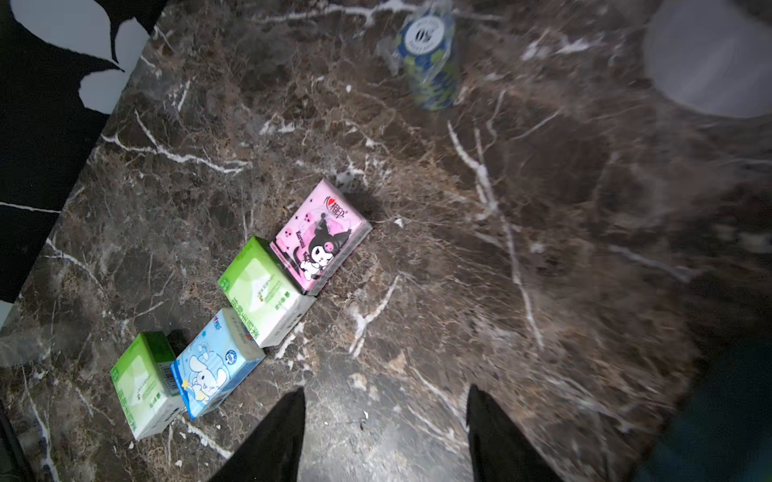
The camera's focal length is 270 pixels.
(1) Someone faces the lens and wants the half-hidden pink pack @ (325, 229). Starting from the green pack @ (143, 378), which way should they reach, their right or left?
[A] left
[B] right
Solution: A
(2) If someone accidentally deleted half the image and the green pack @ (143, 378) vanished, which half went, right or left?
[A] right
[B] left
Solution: B
